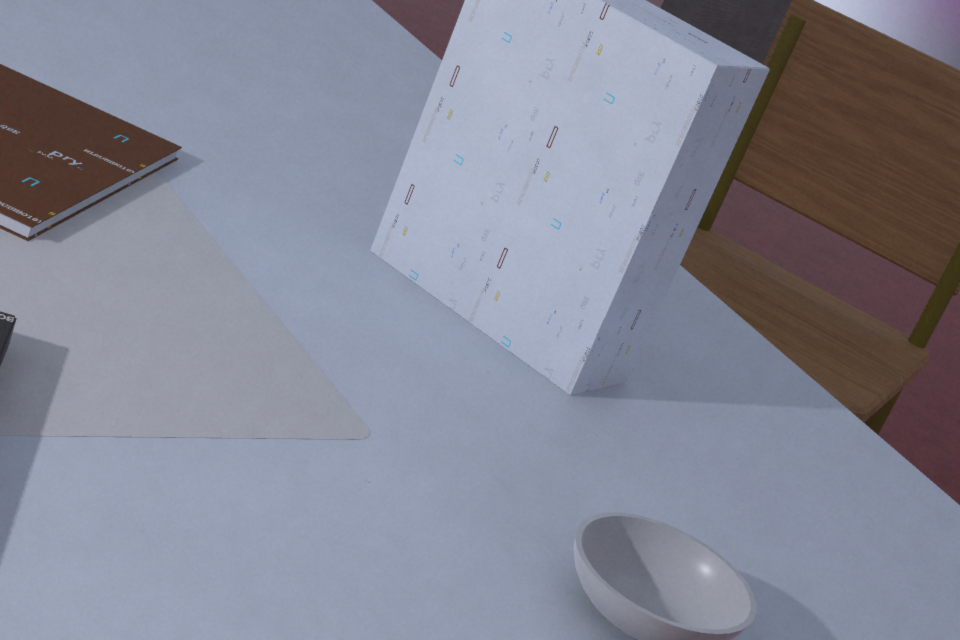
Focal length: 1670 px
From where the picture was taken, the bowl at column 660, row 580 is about 31.6 inches away.
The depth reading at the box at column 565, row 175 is 37.7 inches.
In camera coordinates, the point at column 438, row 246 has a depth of 40.1 inches.
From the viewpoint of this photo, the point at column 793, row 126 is 100.4 inches away.
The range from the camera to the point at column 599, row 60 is 36.8 inches.
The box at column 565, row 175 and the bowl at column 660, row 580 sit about 10.3 inches from each other.
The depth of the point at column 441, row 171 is 39.8 inches.
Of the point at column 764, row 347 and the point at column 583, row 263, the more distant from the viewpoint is the point at column 764, row 347.
